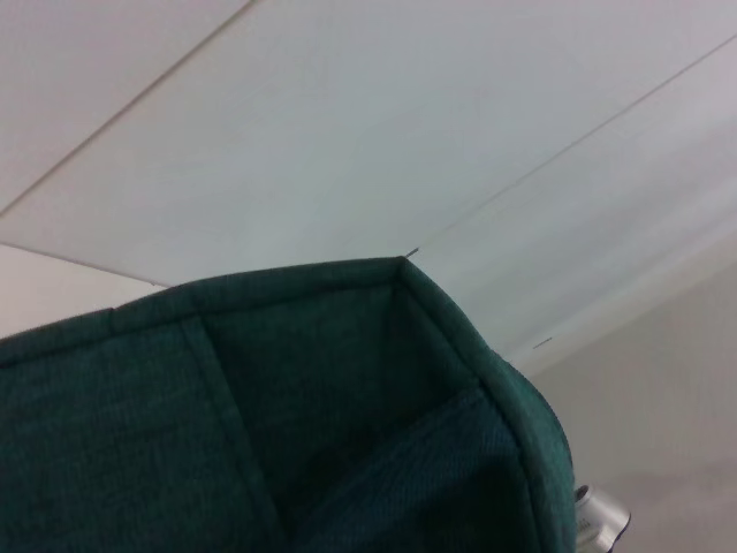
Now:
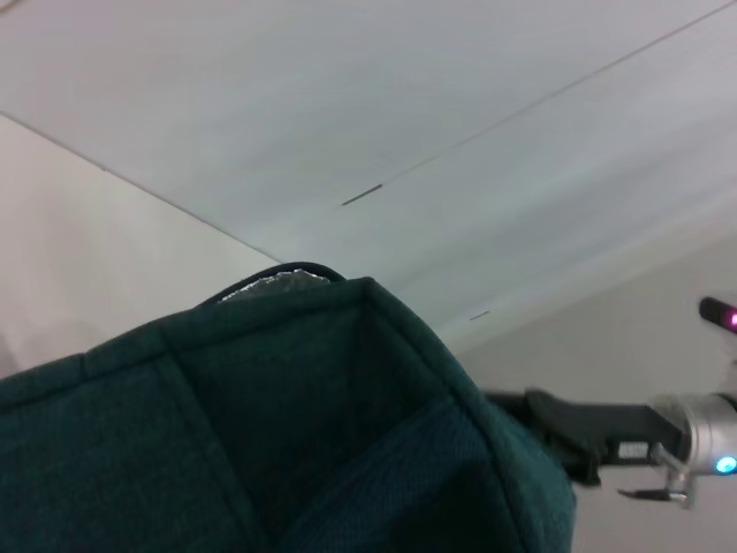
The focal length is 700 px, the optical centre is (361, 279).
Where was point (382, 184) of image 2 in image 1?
[420, 246]
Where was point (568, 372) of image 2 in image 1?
[643, 388]
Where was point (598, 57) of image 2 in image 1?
[611, 106]
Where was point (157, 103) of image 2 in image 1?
[192, 223]
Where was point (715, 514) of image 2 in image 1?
out of view
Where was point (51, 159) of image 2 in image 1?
[104, 287]
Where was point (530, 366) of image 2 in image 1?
[603, 386]
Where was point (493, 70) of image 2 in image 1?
[506, 137]
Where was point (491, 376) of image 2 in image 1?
[564, 399]
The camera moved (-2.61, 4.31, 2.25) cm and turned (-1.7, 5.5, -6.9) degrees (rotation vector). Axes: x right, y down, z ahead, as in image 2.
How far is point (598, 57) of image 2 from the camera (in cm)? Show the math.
In image 1: (611, 106)
Lens distortion: small
Corrected for the turn = (611, 106) rotated by (1.7, -5.5, 6.9) degrees = (559, 116)
Parallax in y = 116 - 57 = 59 px
Pixels from centre = 116 - 279 = -163 px
Depth = (focal length · move down - pixels from centre · move ahead) / parallax = (700 · 4.31 - (-163) · 2.25) / 59 = (3017 - (-366.75)) / 59 = 3383.75 / 59 = 57.4 cm
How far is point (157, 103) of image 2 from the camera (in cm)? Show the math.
In image 1: (192, 223)
Lens distortion: small
Corrected for the turn = (192, 223) rotated by (1.7, -5.5, 6.9) degrees = (128, 176)
Parallax in y = 176 - 103 = 73 px
Pixels from centre = 176 - 279 = -103 px
Depth = (focal length · move down - pixels from centre · move ahead) / parallax = (700 · 4.31 - (-103) · 2.25) / 73 = (3017 - (-231.75)) / 73 = 3248.75 / 73 = 44.5 cm
